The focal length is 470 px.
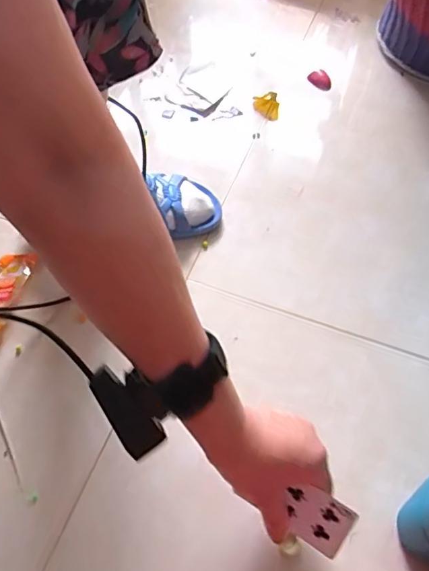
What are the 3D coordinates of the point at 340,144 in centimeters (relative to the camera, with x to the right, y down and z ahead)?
(18.8, -21.2, 69.1)

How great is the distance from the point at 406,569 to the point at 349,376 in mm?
173

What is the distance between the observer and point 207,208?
0.62 m

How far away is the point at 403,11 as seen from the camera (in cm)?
72.0

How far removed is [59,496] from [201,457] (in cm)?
14.2

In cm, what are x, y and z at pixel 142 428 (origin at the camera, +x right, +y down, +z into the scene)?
(-5.3, 10.2, 36.0)

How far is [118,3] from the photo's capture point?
0.39 meters

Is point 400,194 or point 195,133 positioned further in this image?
point 195,133

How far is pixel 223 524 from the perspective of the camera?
0.47 meters

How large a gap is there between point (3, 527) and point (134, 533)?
124 millimetres

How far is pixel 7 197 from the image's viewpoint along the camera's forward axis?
0.842 ft

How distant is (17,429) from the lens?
0.51m

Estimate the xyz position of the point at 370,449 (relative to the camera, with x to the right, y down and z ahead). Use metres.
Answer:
(0.155, 0.160, 0.497)

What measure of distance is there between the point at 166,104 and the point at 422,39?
1.390ft

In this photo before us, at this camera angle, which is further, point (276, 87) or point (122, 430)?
point (276, 87)

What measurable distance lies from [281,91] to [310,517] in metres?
0.62

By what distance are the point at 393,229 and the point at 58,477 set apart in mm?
498

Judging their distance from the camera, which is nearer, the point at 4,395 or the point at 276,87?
the point at 4,395

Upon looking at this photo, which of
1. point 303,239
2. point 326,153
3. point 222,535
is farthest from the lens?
point 326,153

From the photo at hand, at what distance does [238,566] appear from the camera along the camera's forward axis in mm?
461

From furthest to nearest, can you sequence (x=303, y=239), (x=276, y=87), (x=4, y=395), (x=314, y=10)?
(x=314, y=10)
(x=276, y=87)
(x=303, y=239)
(x=4, y=395)

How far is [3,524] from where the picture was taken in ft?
1.54

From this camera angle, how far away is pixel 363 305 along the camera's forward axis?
58.0 centimetres
